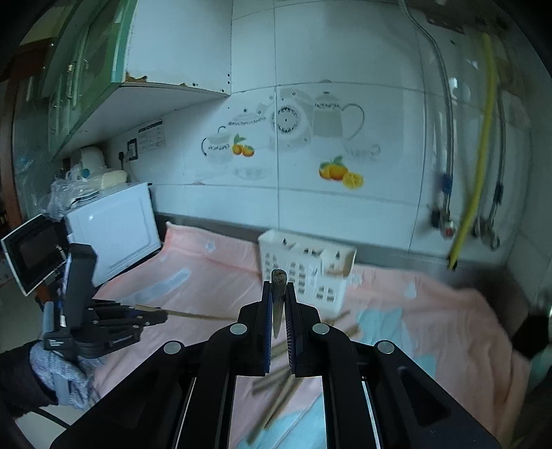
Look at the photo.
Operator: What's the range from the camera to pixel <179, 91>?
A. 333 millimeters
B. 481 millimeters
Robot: A.
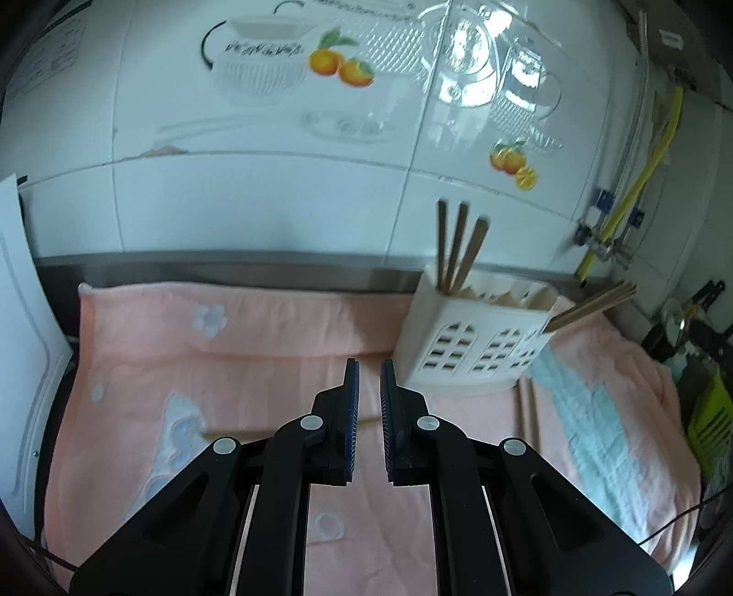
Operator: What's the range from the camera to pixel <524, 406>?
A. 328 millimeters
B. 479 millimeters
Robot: A.
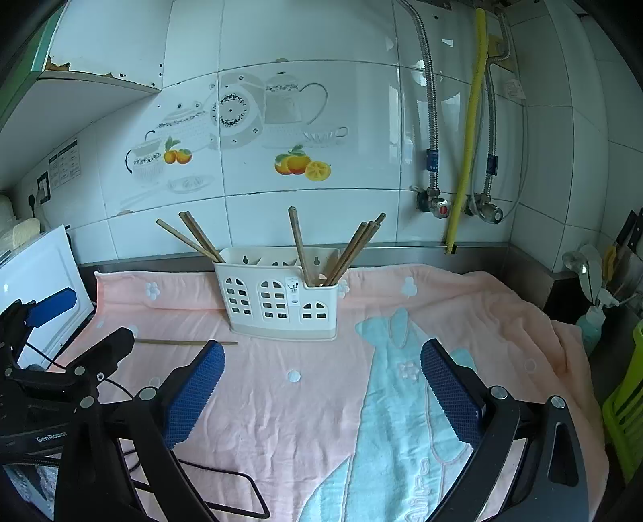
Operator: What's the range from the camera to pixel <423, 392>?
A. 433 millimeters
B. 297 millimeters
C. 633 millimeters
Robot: B.
